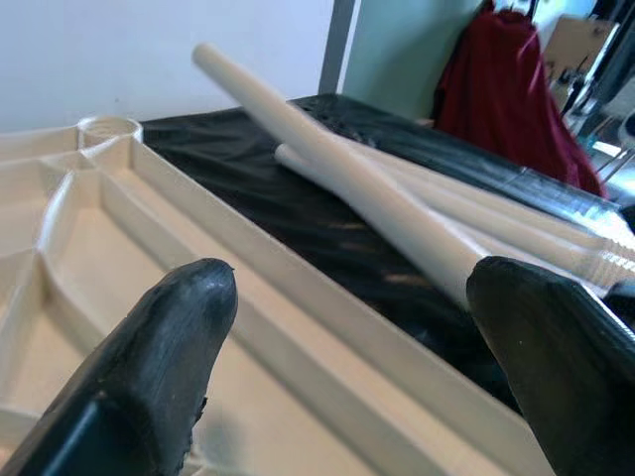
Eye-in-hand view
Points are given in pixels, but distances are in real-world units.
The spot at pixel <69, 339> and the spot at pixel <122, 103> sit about 44.5 centimetres from each other.
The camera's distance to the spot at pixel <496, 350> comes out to 9.1 centimetres.
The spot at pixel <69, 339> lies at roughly 19.5 centimetres from the camera.
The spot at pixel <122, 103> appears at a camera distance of 54.3 centimetres.
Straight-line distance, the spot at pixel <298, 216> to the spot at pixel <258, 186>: 6.0 centimetres.
